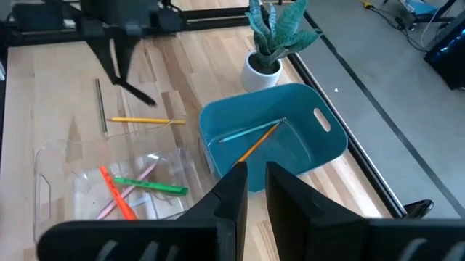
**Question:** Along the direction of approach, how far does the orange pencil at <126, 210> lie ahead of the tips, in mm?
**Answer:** About 257 millimetres, forward only.

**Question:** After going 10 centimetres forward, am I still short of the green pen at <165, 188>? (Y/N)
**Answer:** Y

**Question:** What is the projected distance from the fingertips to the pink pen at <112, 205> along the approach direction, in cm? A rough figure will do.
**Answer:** Estimated 26 centimetres.

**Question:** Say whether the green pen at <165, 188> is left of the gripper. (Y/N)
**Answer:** Y

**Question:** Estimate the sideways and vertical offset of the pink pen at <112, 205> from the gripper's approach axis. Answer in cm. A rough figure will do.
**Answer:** The in-plane displacement from the gripper axis to the pink pen at <112, 205> amounts to 24 centimetres left and 23 centimetres down.

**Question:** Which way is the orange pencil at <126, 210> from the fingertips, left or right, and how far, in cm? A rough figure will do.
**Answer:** Roughly 22 centimetres left for the orange pencil at <126, 210>.

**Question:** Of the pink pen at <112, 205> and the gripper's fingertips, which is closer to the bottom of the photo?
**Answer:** The pink pen at <112, 205> is nearer the bottom of the photo than the gripper's fingertips.

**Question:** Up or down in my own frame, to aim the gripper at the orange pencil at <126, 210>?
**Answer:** For pointing at the orange pencil at <126, 210>, the required vertical shift in the tool frame is down.

